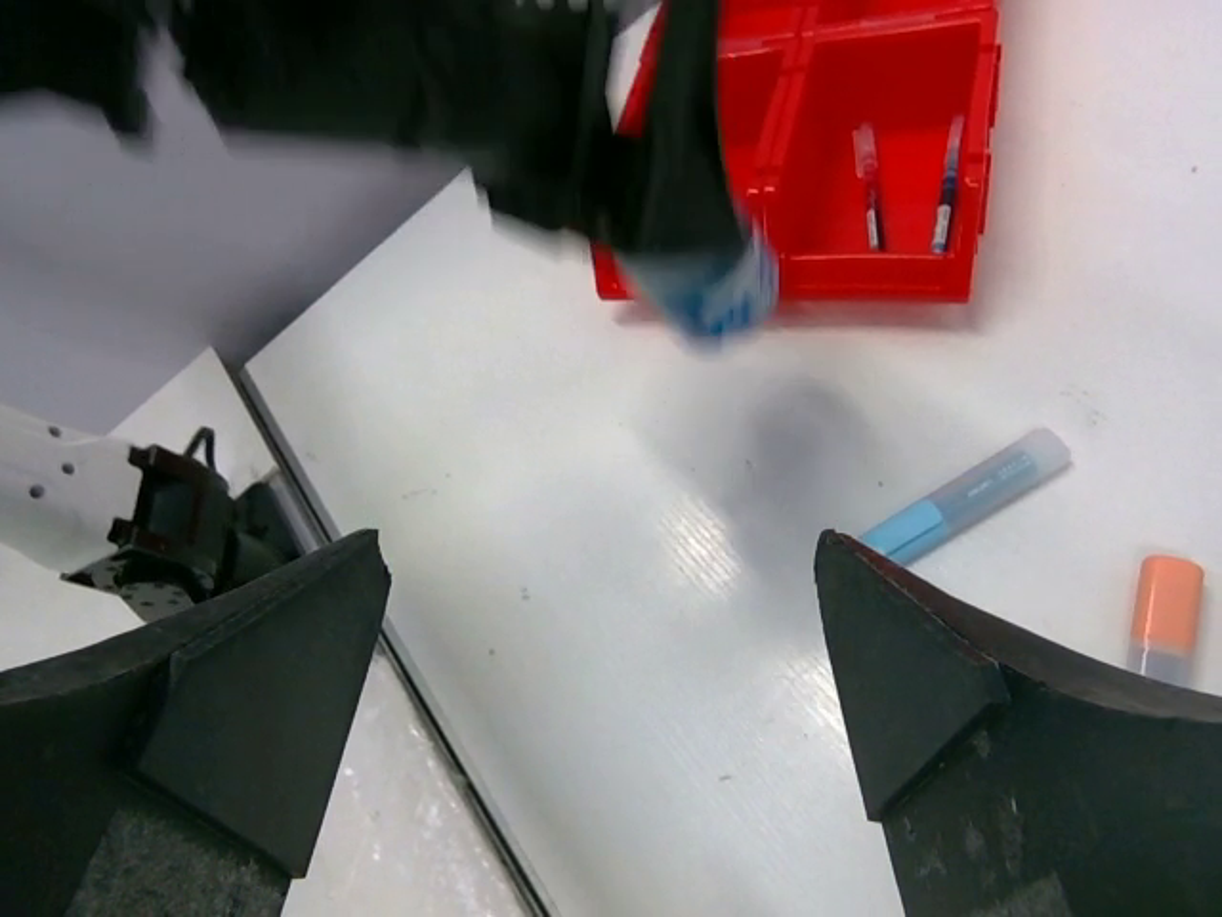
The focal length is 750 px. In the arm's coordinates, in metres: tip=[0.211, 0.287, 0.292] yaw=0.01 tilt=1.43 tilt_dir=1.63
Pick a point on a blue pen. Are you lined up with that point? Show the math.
Blue pen: at (923, 526)
Where the gripper would land if it went straight down: (818, 762)
Offset right in the picture ≈ 0.069 m
Offset up in the picture ≈ 0.106 m
Picture right, in the arm's axes = (cos(yaw), sin(yaw)) = (cos(0.01), sin(0.01)) = (1.000, 0.010)
Picture up, in the arm's axes = (-sin(yaw), cos(yaw)) = (-0.010, 1.000)
Move = offset right · picture right + offset up · picture up = 0.069 · (1.000, 0.010) + 0.106 · (-0.010, 1.000) = (0.068, 0.107) m
Target = tip + move = (0.211, 0.287) + (0.068, 0.107) = (0.279, 0.394) m
Length of the move = √(0.068² + 0.107²) = 0.127 m
Lined up (within 0.02 m)? 0.127 ≥ 0.02, so no
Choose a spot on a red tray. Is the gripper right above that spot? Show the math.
Red tray: at (808, 71)
Where the gripper would land if it went straight down: (818, 762)
Offset right in the picture ≈ 0.060 m
Offset up in the picture ≈ 0.402 m
Picture right, in the arm's axes = (cos(yaw), sin(yaw)) = (cos(0.01), sin(0.01)) = (1.000, 0.010)
Picture up, in the arm's axes = (-sin(yaw), cos(yaw)) = (-0.010, 1.000)
Move = offset right · picture right + offset up · picture up = 0.060 · (1.000, 0.010) + 0.402 · (-0.010, 1.000) = (0.056, 0.403) m
Target = tip + move = (0.211, 0.287) + (0.056, 0.403) = (0.267, 0.690) m
Length of the move = √(0.056² + 0.403²) = 0.407 m
Lined up (within 0.02 m)? 0.407 ≥ 0.02, so no
